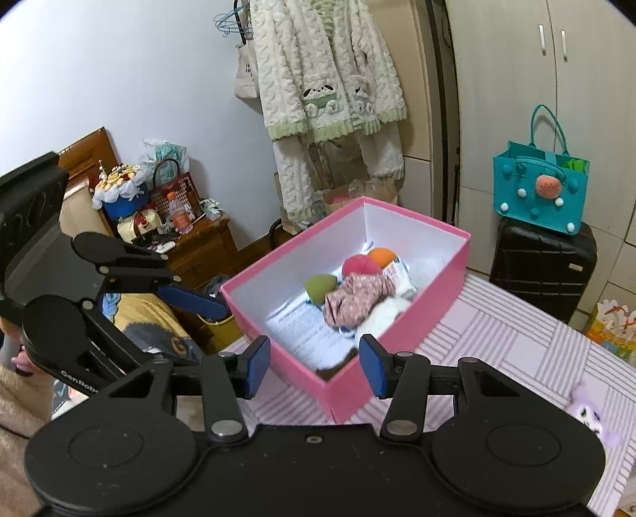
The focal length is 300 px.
Question: I'm wondering how far the surface at <427, 204> is from the surface at <393, 335>. Answer in cm. Reply in plain English.
Answer: As the crow flies, the surface at <393, 335> to the surface at <427, 204> is 112.4cm.

Question: Does the camera see the surface at <563, 300> from a shorter distance than the surface at <536, 390>? Yes or no?
Answer: No.

Question: Is the surface at <164, 277> out past 30cm from the camera? Yes or no?
Answer: No.

Question: Does the surface at <362, 288> lie beyond 70cm of the camera? Yes or no?
Answer: No.

Question: How far is it from the surface at <563, 300> over to the surface at <536, 390> (cm)? Reply in plain English.
Answer: The Euclidean distance from the surface at <563, 300> to the surface at <536, 390> measures 65.4cm.

